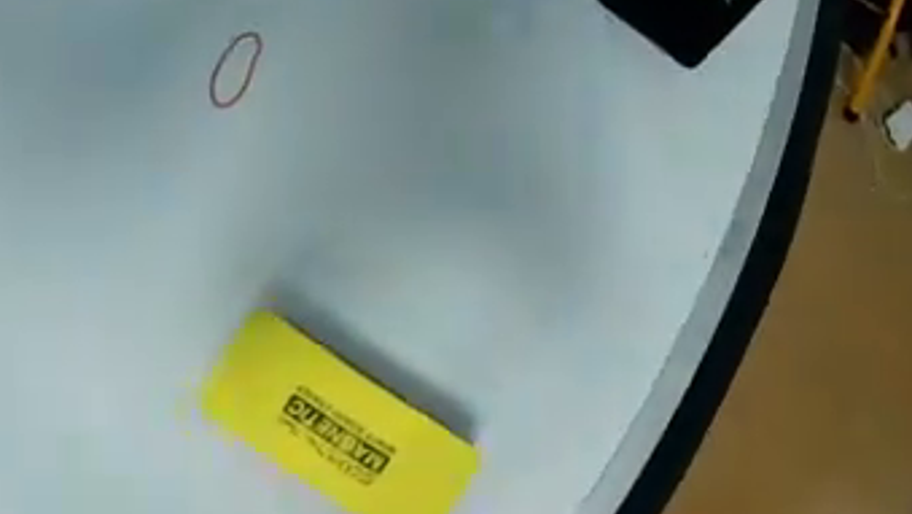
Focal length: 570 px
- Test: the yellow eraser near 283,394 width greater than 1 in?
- yes
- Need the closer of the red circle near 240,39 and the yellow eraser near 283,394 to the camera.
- the yellow eraser
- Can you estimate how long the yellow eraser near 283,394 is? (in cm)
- 10.7 cm
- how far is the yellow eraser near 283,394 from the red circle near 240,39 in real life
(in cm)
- 18.1 cm
